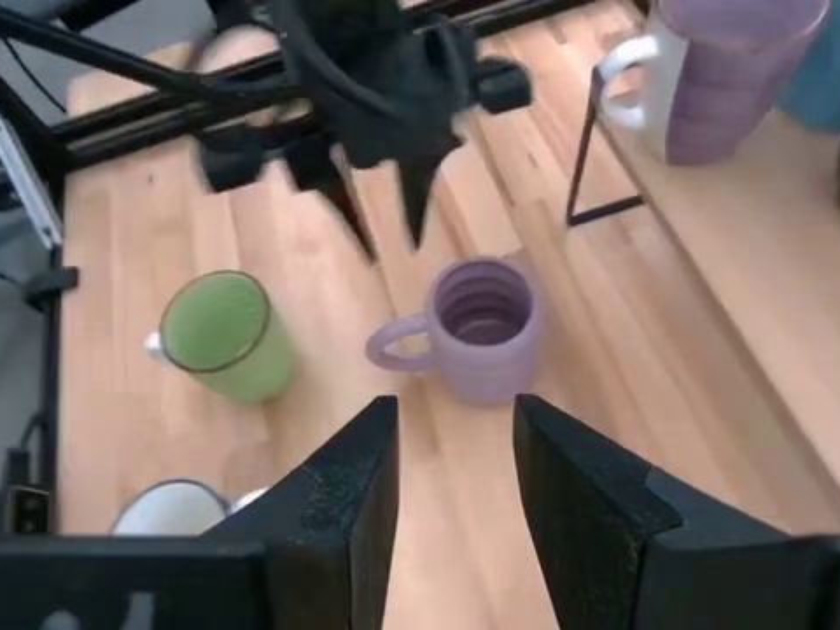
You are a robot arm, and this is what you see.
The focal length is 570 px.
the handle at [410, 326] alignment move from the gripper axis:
Left by 1cm, then down by 10cm.
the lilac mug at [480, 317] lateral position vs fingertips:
Right by 5cm.
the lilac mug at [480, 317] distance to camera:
46cm.
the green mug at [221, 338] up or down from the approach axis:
Down.
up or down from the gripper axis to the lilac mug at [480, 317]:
Down.
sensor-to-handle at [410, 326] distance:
42cm.
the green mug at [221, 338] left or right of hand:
Left.
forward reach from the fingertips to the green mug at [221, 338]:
34cm.
